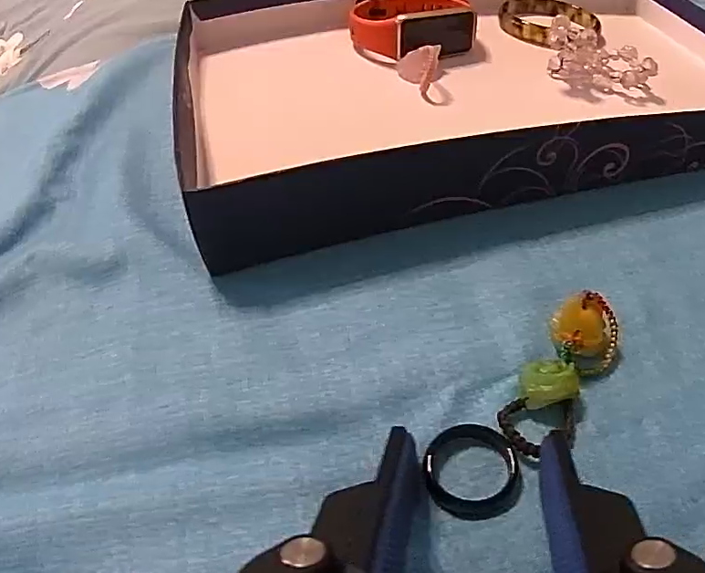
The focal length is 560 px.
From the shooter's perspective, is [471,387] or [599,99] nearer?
[471,387]

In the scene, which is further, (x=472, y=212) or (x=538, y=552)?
(x=472, y=212)

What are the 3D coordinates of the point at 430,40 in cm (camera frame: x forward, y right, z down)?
(25.3, 3.3, -11.9)

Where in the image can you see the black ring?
(474,484)

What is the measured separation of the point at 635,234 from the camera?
0.571ft

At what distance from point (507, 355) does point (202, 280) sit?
9.4 centimetres

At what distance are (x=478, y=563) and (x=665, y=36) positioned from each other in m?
0.34

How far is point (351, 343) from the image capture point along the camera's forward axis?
151 millimetres

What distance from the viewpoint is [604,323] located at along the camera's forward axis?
139mm

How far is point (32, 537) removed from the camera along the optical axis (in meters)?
0.12

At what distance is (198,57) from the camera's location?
281mm

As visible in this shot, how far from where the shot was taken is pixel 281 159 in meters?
0.21

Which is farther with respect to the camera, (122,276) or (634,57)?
(634,57)

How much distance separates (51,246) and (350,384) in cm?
12.4

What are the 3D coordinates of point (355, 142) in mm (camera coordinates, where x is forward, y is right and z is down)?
(215, 0, -56)

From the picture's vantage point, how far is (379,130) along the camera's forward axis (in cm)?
22.0

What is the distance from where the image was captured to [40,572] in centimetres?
10.9

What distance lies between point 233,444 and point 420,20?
206 millimetres
